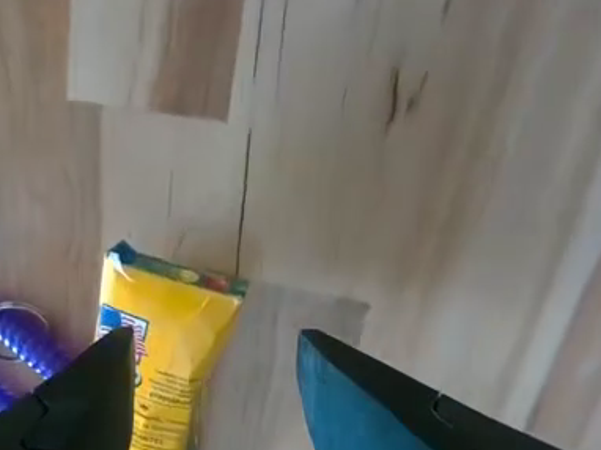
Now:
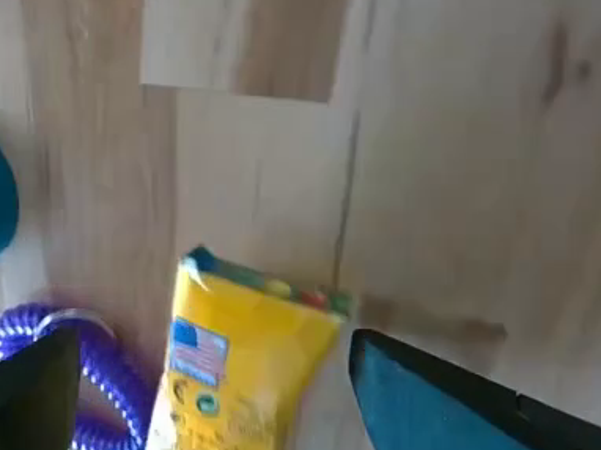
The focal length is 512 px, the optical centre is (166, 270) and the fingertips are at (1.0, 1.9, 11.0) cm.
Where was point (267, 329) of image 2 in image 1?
[181, 311]
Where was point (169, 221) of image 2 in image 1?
[95, 219]
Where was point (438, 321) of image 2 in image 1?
[318, 299]
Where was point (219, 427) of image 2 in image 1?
[142, 397]
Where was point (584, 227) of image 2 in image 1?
[420, 224]
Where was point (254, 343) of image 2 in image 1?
[169, 324]
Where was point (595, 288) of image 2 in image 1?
[431, 271]
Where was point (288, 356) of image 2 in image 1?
[198, 333]
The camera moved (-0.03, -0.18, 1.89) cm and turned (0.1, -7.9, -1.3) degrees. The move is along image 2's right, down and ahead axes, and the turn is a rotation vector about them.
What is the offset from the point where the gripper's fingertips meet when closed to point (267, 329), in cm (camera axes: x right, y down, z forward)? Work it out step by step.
Match in image 1: (181, 311)
Lens distortion: small
Corrected for the turn = (181, 311) rotated by (-0.1, 7.9, 1.3) degrees = (251, 314)
Disparity in x = 251 - 267 = -16 px
Pixels from centre = 251 - 166 = 85 px
Depth = (focal length · move right - pixels from centre · move ahead) / disparity = (512 · (-0.03) - 85 · 1.89) / (-16) = (-15.36 - 160.65) / (-16) = -176.01 / (-16) = 11.0 cm
Right of the camera = (x - centre x) · depth / focal length = (267 - 166) · 11.0 / 512 = 2.2 cm
Down from the camera = (y - centre y) · depth / focal length = (329 - 270) · 11.0 / 512 = 1.3 cm
Offset = (right, down, depth) - fingertips = (2.2, 1.3, 11.0) - (1.0, 1.9, 11.0) = (1.2, -0.6, 0.0) cm
If I closed now, would that point be between the fingertips? yes
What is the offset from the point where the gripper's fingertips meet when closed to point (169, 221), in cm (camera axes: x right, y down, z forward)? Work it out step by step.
Match in image 1: (95, 219)
Lens distortion: small
Corrected for the turn = (95, 219) rotated by (-0.1, 7.9, 1.3) degrees = (167, 220)
Disparity in x = 167 - 169 = -2 px, too small to triangulate
Depth ≈ 12.8 cm
Right of the camera = (x - centre x) · depth / focal length = (169 - 166) · 12.8 / 512 = 0.1 cm
Down from the camera = (y - centre y) · depth / focal length = (221 - 270) · 12.8 / 512 = -1.2 cm
Offset = (right, down, depth) - fingertips = (0.1, -1.2, 12.8) - (1.0, 1.9, 11.0) = (-0.9, -3.1, 1.8) cm
If I closed now, would that point be between the fingertips? no
